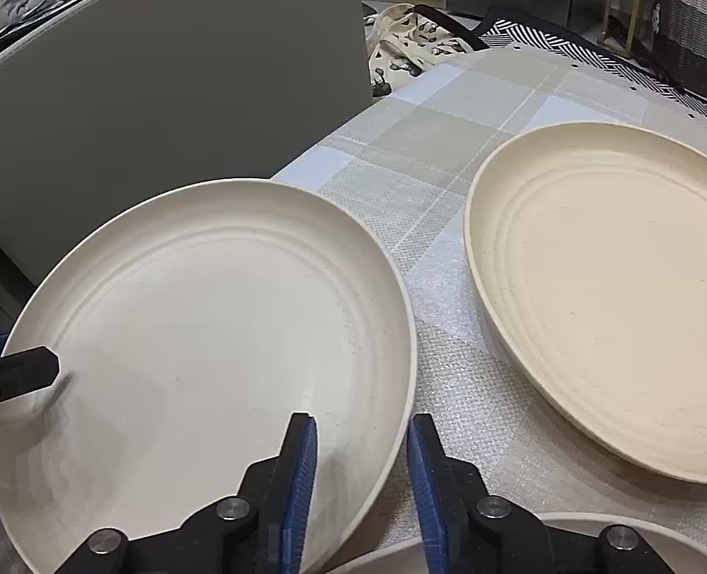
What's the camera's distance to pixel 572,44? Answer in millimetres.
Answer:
approx. 1140 millimetres
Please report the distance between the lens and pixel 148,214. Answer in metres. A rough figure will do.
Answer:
approx. 0.20 metres
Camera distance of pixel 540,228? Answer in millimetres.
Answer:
approx. 189 millimetres
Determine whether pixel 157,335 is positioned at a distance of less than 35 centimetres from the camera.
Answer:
yes
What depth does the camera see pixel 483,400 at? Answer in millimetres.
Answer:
approx. 144 millimetres
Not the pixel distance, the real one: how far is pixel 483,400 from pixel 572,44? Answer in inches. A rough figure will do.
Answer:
approx. 59 inches
